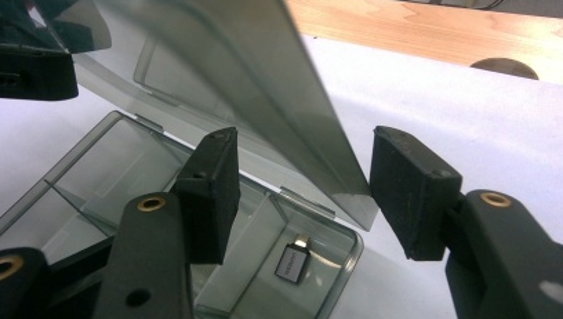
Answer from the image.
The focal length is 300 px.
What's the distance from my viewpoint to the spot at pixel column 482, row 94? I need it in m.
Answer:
0.203 m
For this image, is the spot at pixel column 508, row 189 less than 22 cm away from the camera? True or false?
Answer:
true
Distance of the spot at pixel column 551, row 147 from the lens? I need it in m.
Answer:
0.173 m
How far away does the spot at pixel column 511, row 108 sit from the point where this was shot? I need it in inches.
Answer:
7.6 in
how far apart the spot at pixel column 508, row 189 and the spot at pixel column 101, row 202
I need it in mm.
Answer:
237 mm
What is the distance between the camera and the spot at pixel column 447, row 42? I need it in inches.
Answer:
10.4 in
